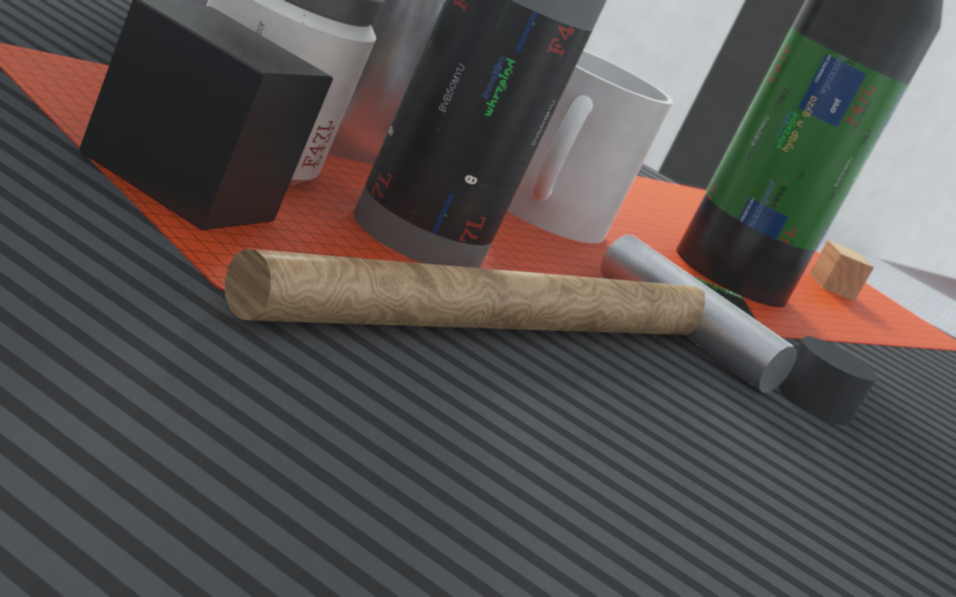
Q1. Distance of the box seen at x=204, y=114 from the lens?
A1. Looks like 21.0in.

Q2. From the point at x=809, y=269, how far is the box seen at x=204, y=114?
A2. 22.3in or so.

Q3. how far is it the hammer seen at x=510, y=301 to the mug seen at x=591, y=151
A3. About 8.2in.

